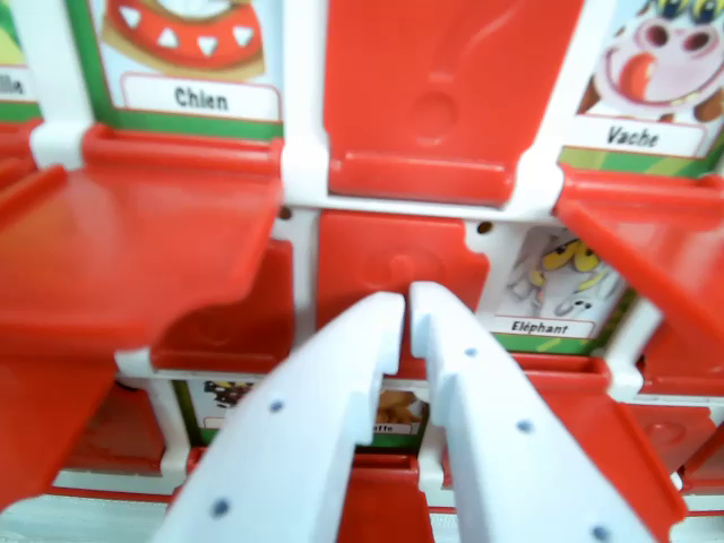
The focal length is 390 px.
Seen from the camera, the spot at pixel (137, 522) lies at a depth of 11.1cm.
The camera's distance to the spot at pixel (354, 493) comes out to 9.6cm.
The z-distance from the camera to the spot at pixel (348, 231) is 5.9cm.
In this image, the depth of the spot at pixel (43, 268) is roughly 3.3cm.
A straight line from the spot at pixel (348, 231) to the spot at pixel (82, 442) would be 8.5cm long.
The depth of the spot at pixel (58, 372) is 7.1cm.
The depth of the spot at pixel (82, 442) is 9.1cm.
